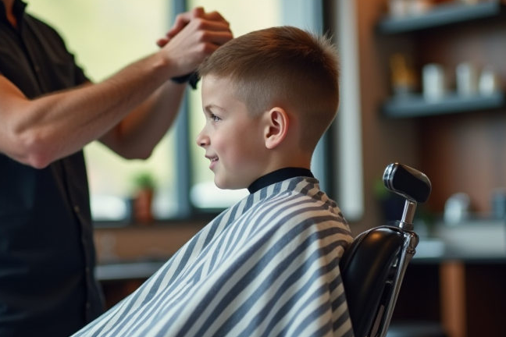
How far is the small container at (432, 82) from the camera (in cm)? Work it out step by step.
Opposite edges: (432, 63), (435, 100)
Physical span ≈ 19.4 cm
Span in pixels = sqrt((435 - 432)^2 + (100 - 63)^2) = 37 px
Focal length ≈ 1000 px
Depth = focal length * physical span / span in pixels = 1000 * 19.4 / 37 = 524.3 cm
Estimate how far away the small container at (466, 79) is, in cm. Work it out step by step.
Opposite edges: (466, 61), (467, 96)
Physical span ≈ 17.7 cm
Span in pixels = sqrt((467 - 466)^2 + (96 - 61)^2) = 35 px
Depth = focal length * physical span / span in pixels = 1000 * 17.7 / 35 = 505.7 cm
